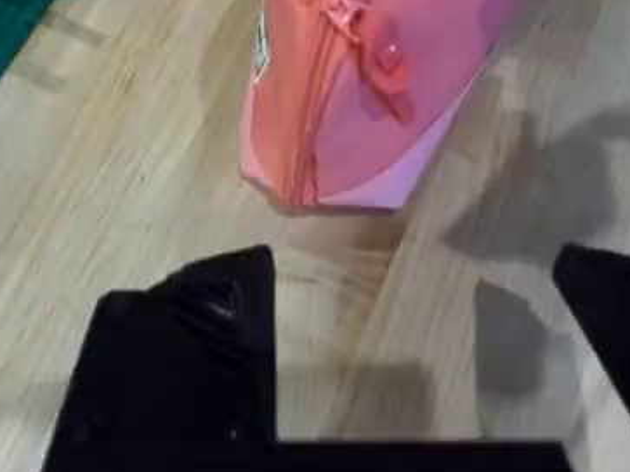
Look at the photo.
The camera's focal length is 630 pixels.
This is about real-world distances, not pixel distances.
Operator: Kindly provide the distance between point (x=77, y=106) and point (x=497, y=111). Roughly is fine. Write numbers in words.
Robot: twenty centimetres
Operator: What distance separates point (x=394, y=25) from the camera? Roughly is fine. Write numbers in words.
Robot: twenty-one centimetres
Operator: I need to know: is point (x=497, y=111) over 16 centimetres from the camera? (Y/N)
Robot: Y
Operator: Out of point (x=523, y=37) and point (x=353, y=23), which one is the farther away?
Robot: point (x=523, y=37)
